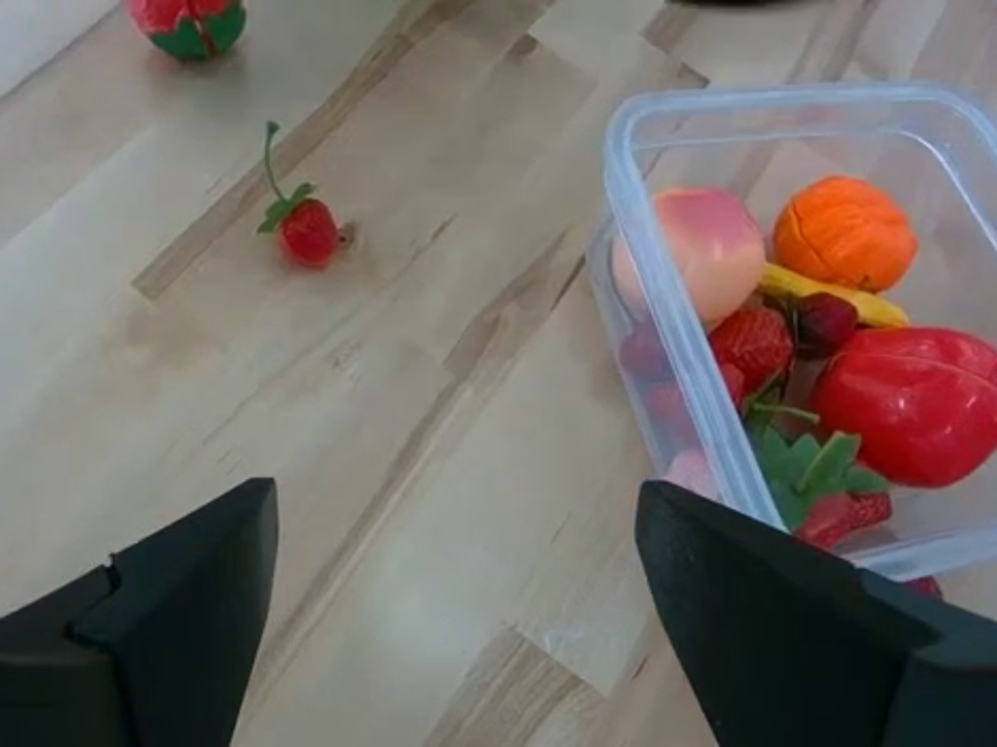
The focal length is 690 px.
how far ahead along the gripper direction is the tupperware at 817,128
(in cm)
18.7 centimetres
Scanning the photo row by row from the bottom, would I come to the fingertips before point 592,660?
no
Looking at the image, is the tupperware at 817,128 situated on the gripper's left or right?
right
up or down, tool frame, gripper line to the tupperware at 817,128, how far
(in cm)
up by 6.0 centimetres
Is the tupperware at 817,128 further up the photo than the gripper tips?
yes
